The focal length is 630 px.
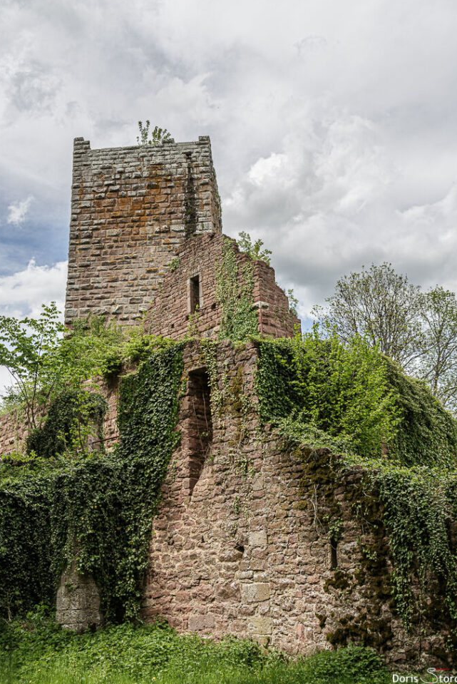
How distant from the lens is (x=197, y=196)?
17.8 metres

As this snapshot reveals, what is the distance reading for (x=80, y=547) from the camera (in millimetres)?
10293

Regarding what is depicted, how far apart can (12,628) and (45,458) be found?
410cm

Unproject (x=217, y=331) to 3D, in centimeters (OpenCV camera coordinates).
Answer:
(-23, -23, 1353)

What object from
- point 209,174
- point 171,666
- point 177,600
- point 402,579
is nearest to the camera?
point 402,579

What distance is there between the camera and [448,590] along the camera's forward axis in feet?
21.8

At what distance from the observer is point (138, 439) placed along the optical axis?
11555 mm

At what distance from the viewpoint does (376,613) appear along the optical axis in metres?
7.20

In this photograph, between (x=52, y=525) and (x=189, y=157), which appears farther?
(x=189, y=157)

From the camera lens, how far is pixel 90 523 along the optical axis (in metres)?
10.4

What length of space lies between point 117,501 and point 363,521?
494 centimetres

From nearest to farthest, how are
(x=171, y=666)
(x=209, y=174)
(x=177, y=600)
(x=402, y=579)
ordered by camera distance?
1. (x=402, y=579)
2. (x=171, y=666)
3. (x=177, y=600)
4. (x=209, y=174)

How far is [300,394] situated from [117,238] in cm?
938

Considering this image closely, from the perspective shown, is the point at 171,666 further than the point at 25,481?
No

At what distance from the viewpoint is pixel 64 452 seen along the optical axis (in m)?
13.2

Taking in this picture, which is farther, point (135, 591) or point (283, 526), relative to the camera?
point (135, 591)

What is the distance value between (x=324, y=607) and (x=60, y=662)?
3827 millimetres

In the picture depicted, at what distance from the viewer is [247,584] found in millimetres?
8925

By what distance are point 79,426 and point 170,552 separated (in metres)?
4.16

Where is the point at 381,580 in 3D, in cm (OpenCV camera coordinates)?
(176, 274, 723)

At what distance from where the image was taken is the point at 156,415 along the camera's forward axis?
446 inches

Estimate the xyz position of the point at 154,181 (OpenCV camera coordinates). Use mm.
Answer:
(-2150, -4653, 18134)

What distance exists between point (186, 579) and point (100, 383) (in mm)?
5623
